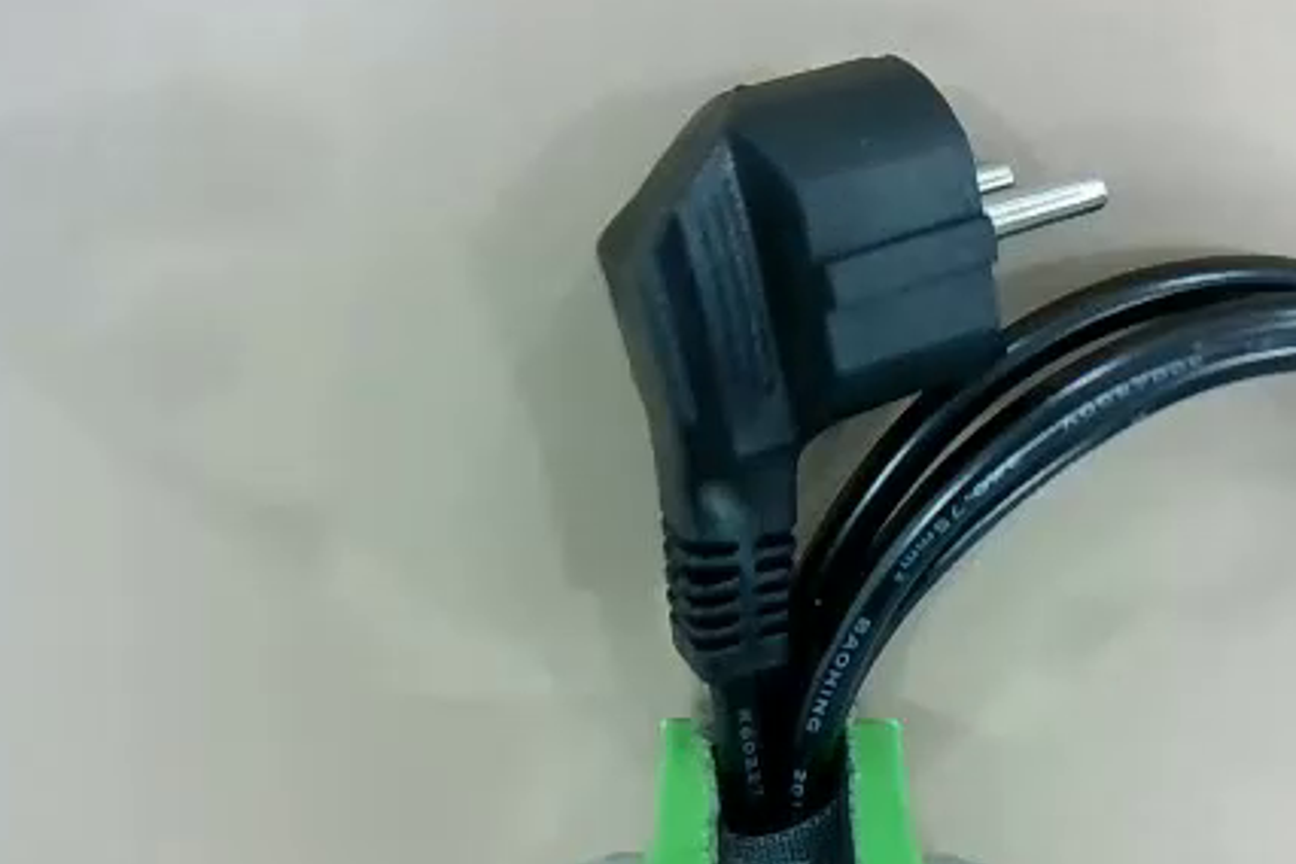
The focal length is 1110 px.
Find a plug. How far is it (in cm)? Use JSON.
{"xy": [795, 257], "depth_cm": 10.9}
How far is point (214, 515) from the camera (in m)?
0.156
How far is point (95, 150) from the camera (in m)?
0.137
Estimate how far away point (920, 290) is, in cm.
11.3
